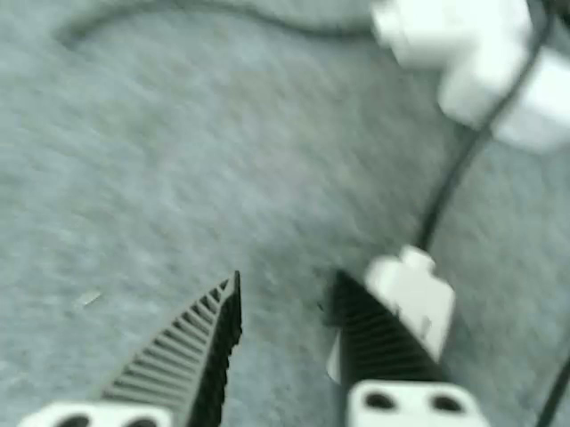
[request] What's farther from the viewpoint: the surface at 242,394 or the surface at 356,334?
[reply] surface at 242,394
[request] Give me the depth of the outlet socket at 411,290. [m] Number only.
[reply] 0.145
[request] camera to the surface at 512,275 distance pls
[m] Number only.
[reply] 0.167
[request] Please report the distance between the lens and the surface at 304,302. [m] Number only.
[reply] 0.158
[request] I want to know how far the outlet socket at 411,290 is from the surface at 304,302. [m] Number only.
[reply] 0.041
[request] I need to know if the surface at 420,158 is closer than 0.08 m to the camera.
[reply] No
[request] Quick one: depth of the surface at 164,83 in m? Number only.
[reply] 0.162
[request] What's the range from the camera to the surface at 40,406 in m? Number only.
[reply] 0.147
